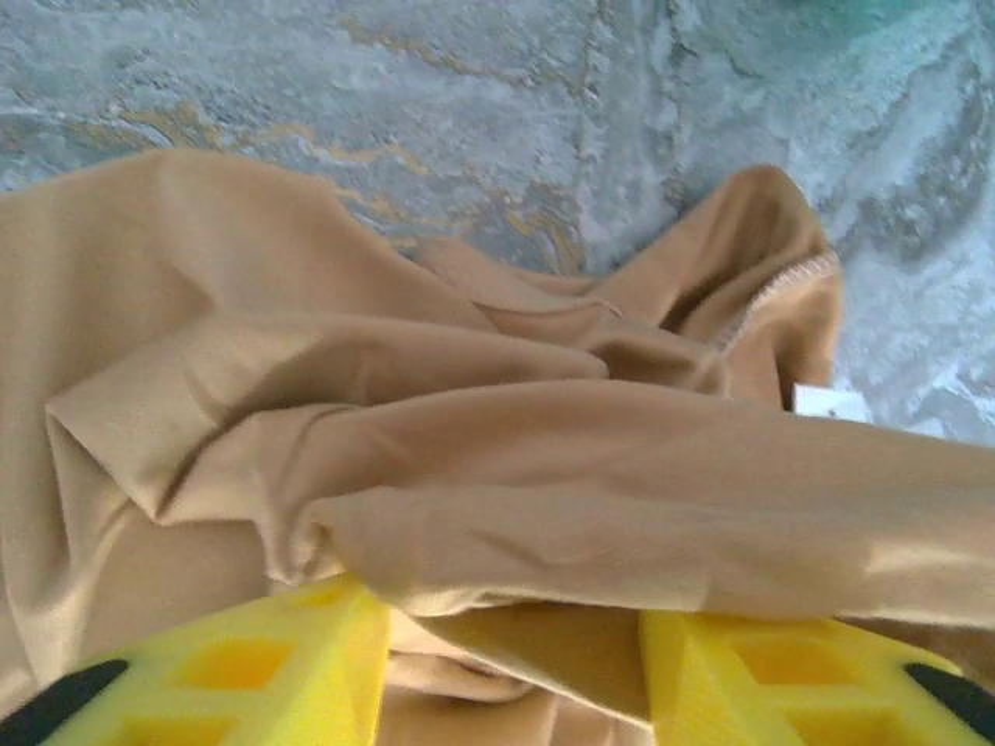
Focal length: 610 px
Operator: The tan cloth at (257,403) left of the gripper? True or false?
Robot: True
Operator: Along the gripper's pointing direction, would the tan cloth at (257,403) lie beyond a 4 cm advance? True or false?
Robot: False
